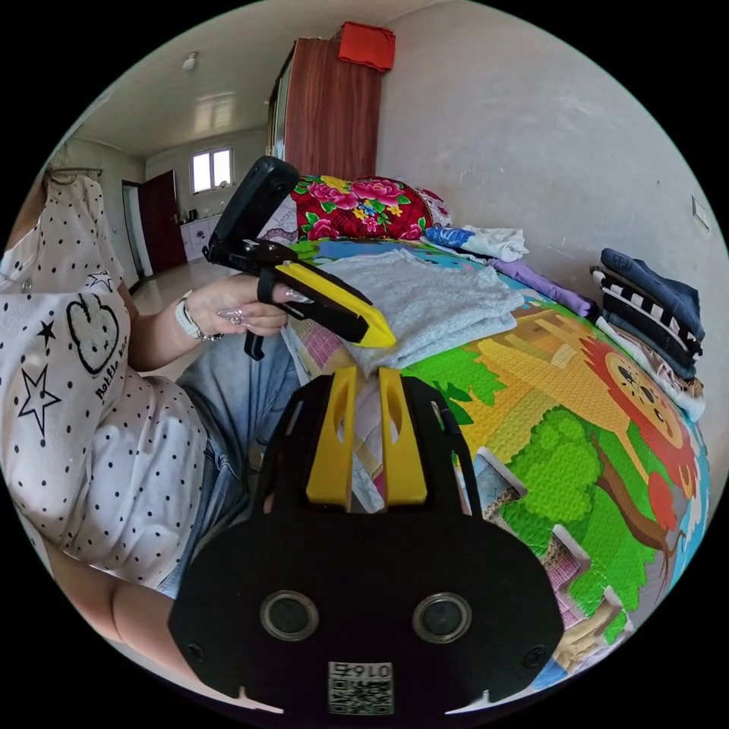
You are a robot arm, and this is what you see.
the spot at column 549, row 320 depth estimate (centimeters):
43
distant one of the spot at column 288, row 215, the spot at column 449, row 379:
spot at column 288, row 215
the spot at column 421, row 541 depth (centimeters):
4
